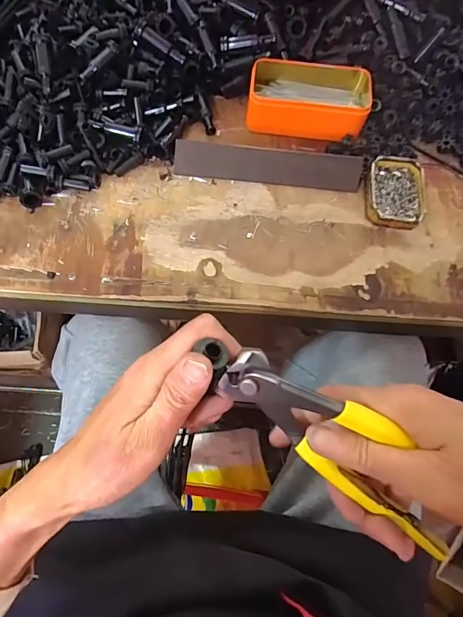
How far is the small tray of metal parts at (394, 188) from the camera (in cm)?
47.0
